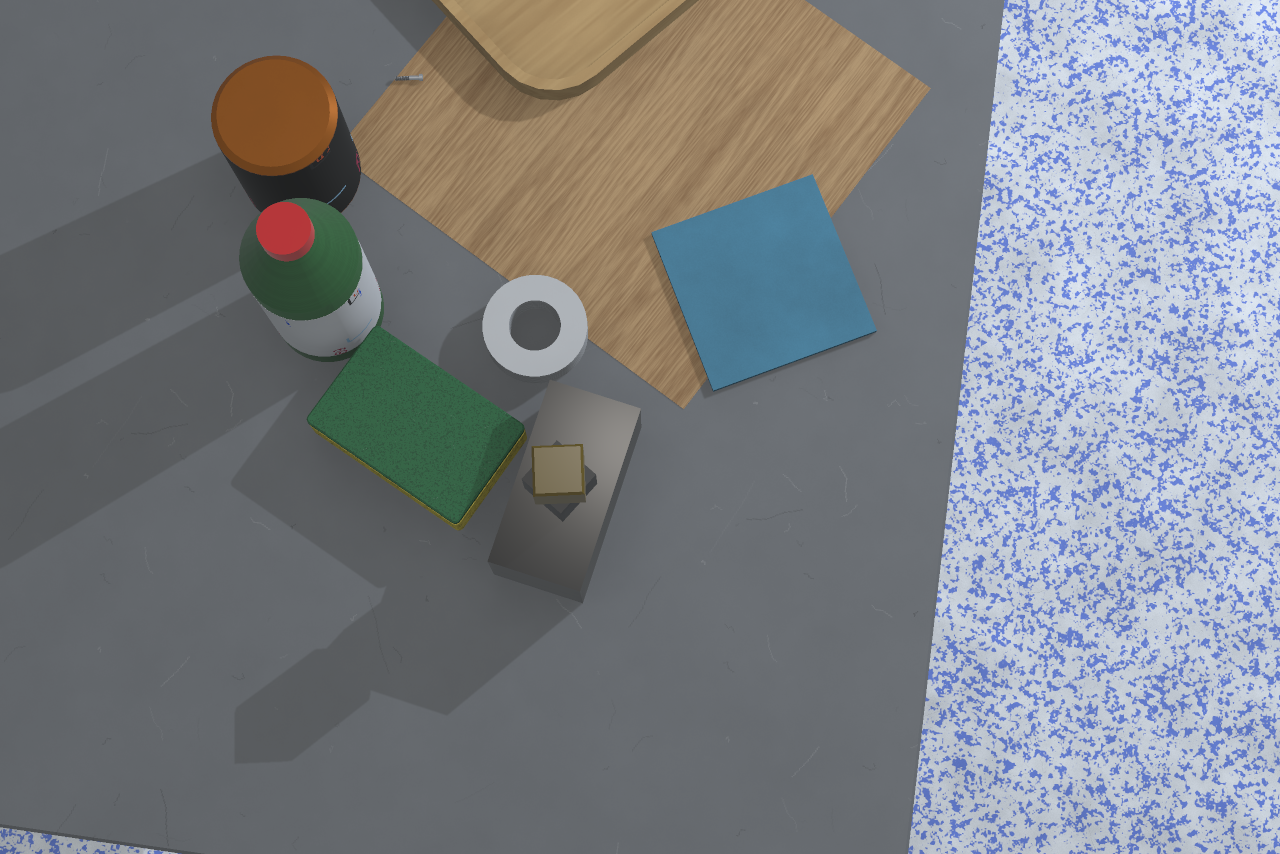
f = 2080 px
Operator: How much distance separates the camera from the bottle at (311, 278)?
Options: 0.56 meters | 0.13 meters | 1.16 meters | 0.27 meters
Robot: 1.16 meters
Operator: How far into the scene is the cube at (558, 474), counting from the camera?
Options: 0.58 meters | 1.16 meters
Robot: 1.16 meters
Operator: Can you tell me whether pixel (1140, 93) or pixel (126, 640) is closer to the camera?
Options: pixel (126, 640) | pixel (1140, 93)
Robot: pixel (126, 640)
Operator: I'd like the distance from the camera to the can at (285, 134).
Options: 0.43 meters | 1.21 meters | 0.26 meters | 0.72 meters
Robot: 1.21 meters
